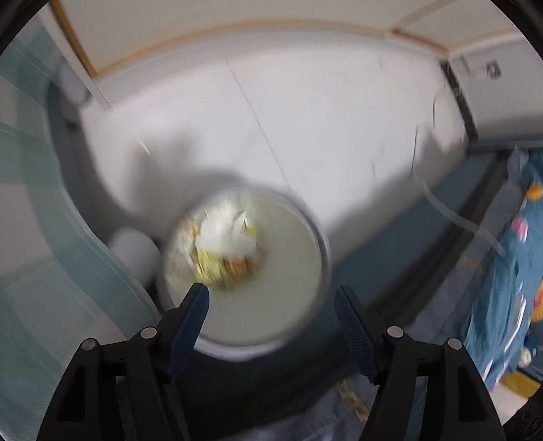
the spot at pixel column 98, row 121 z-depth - 0.338 m.
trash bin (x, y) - column 321, row 239
